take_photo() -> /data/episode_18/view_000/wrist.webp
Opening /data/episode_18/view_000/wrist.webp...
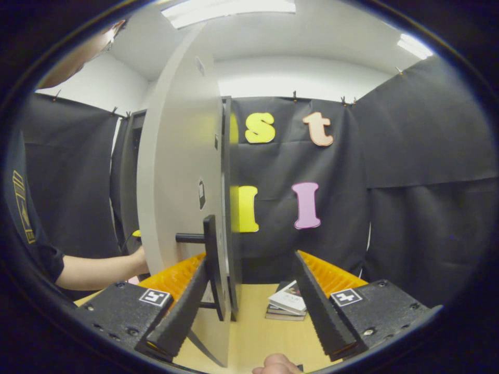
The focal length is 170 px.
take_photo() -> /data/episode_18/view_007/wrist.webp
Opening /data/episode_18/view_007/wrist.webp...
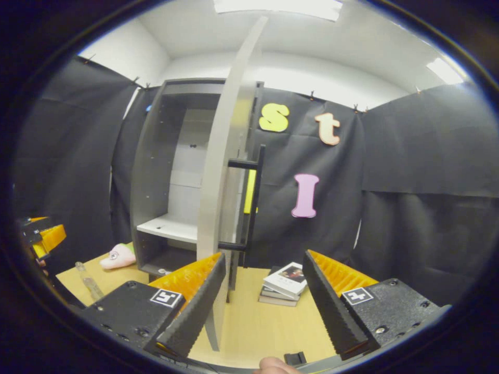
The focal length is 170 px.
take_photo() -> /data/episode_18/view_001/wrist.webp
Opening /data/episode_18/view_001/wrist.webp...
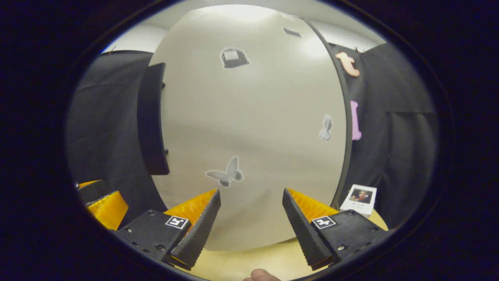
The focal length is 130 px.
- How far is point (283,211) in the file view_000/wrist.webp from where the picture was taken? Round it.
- 91cm
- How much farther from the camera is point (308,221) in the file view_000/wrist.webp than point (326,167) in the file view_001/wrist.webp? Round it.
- 68cm
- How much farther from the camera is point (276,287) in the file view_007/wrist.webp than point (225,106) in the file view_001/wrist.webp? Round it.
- 37cm
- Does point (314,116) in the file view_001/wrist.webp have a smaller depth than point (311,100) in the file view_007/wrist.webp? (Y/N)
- Y
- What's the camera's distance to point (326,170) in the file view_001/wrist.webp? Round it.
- 21cm
